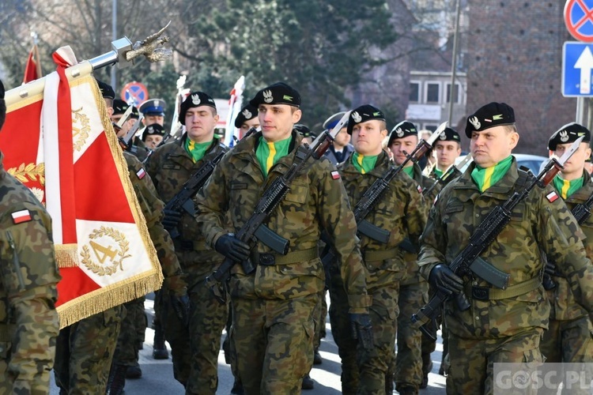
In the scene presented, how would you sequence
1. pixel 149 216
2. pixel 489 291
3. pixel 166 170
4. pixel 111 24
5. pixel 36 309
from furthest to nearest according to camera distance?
pixel 111 24 > pixel 166 170 > pixel 149 216 > pixel 489 291 > pixel 36 309

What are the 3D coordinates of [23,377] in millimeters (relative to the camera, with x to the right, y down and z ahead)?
(-979, 645, 6194)

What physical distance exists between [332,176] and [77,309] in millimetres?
1897

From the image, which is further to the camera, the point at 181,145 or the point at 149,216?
the point at 181,145

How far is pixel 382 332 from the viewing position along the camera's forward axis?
12.5 metres

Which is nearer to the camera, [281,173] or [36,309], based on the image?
[36,309]

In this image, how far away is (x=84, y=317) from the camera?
9245 mm

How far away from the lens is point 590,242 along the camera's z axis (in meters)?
12.2

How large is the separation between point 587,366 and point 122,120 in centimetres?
402

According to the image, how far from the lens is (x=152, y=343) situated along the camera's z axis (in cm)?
1722

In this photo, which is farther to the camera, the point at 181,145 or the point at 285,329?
the point at 181,145

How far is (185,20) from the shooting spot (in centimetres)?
6842

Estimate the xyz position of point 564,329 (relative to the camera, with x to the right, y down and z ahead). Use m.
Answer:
(1.89, 0.93, 12.14)

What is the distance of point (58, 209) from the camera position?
8999mm

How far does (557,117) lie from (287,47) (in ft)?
42.0

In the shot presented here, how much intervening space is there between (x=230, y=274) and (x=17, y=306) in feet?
13.2

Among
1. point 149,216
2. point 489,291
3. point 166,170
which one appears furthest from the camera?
point 166,170

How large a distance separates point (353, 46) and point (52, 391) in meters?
55.5

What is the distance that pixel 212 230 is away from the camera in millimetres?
10511

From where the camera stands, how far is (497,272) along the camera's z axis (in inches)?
365

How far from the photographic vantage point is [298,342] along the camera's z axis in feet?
32.2

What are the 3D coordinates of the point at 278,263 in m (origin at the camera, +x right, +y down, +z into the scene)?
(-0.10, 0.38, 9.99)

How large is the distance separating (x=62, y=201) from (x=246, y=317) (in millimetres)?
1536
